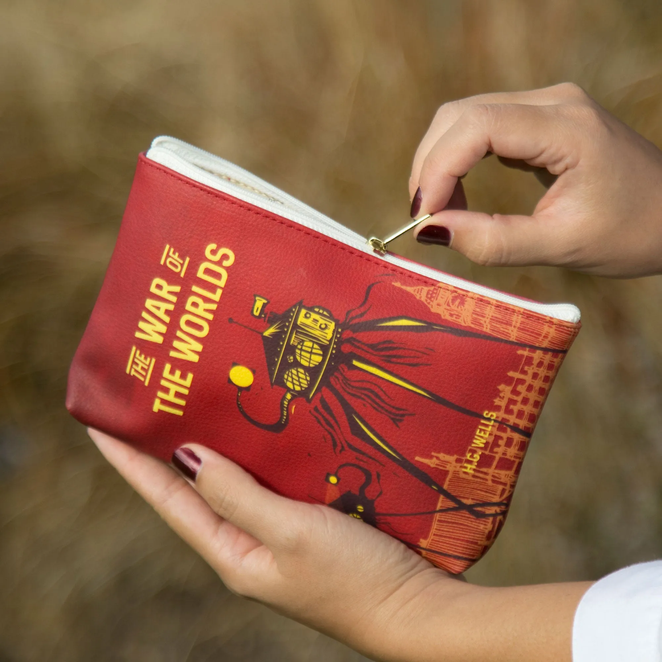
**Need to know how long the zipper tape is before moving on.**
It's about 0.206 m long.

